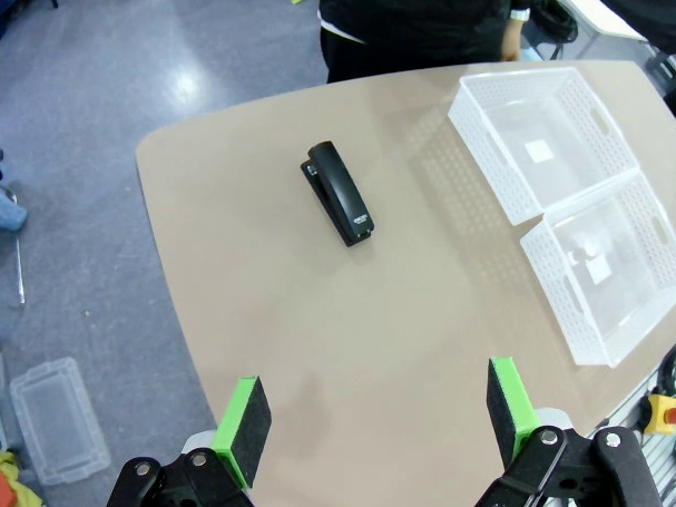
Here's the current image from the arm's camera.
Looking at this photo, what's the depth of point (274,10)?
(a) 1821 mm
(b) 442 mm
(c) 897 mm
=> (a)
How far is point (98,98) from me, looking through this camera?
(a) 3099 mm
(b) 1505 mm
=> (b)
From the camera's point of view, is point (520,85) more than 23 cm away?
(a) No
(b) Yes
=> (b)
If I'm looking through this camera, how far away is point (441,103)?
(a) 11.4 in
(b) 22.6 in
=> (b)
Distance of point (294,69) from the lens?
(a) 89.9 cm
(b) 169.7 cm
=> (b)
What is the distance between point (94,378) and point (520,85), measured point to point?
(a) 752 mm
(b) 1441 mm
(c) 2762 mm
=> (b)
